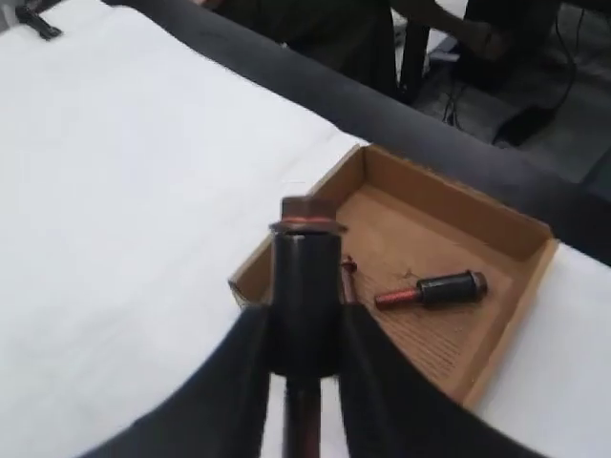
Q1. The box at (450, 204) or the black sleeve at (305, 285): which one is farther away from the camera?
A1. the box

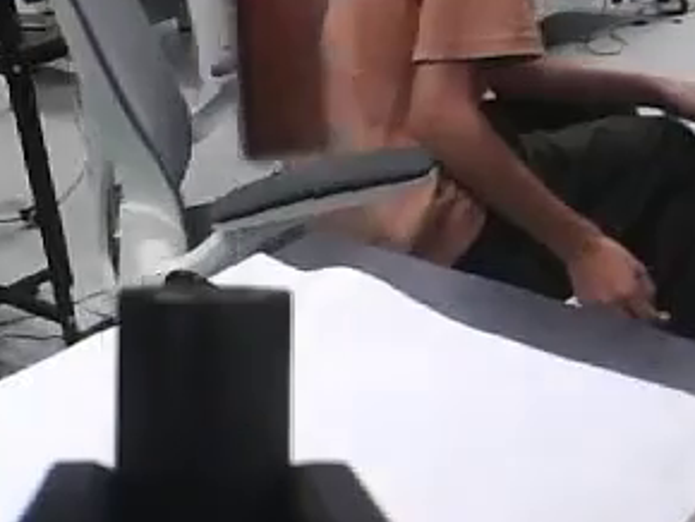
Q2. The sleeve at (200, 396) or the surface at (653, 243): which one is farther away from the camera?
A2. the surface at (653, 243)

